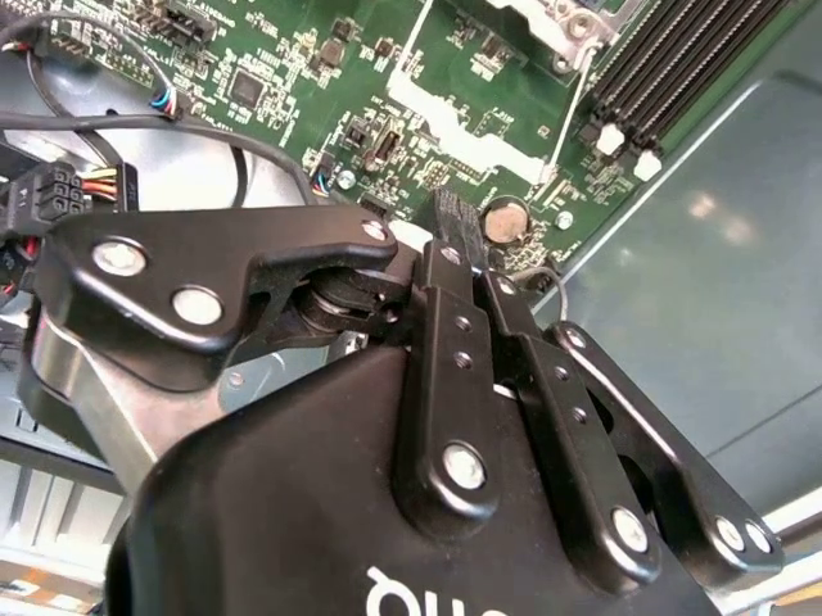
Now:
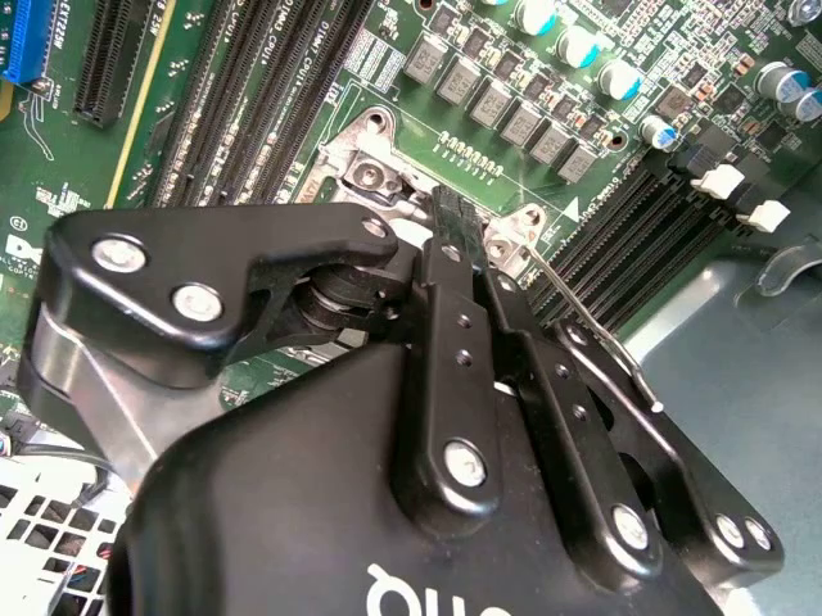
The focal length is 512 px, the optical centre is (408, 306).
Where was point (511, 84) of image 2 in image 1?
out of view
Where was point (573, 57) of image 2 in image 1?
out of view
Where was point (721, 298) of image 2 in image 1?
out of view
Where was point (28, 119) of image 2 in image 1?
out of view
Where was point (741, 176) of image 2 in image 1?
out of view
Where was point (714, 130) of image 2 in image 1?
out of view
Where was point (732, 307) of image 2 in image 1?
out of view
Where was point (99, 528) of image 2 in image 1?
hidden
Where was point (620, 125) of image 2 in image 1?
out of view
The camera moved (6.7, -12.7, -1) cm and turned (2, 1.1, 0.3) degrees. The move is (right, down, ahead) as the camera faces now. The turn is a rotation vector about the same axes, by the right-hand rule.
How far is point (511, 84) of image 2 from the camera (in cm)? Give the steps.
Same point in image 1: out of view, so can't triangulate
Depth by eye: about 13.9 cm
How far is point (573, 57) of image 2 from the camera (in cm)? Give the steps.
Same point in image 1: out of view, so can't triangulate
Depth by eye: about 12.9 cm
